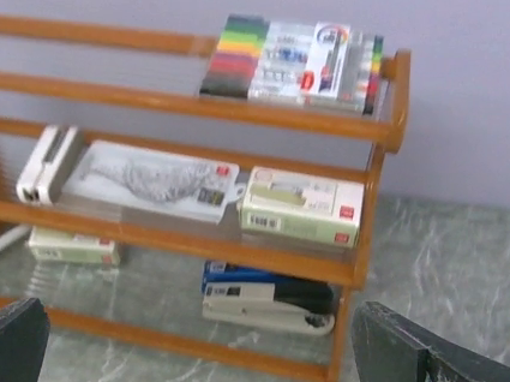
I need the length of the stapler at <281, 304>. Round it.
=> 15 cm
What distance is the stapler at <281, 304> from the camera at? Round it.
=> 58 cm
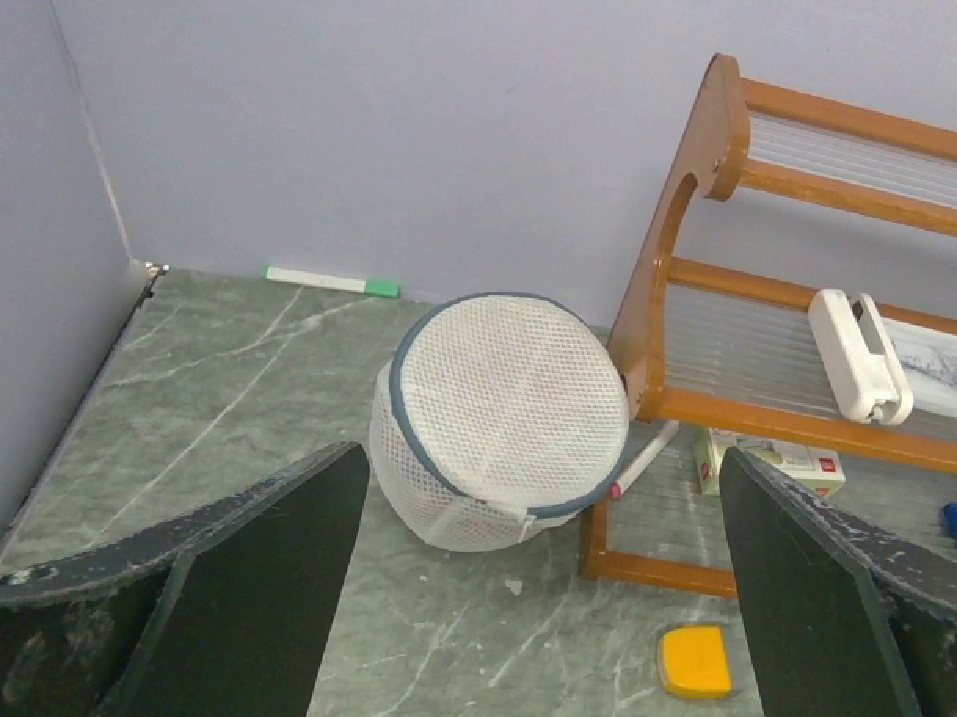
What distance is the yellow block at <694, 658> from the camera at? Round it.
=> 45 cm
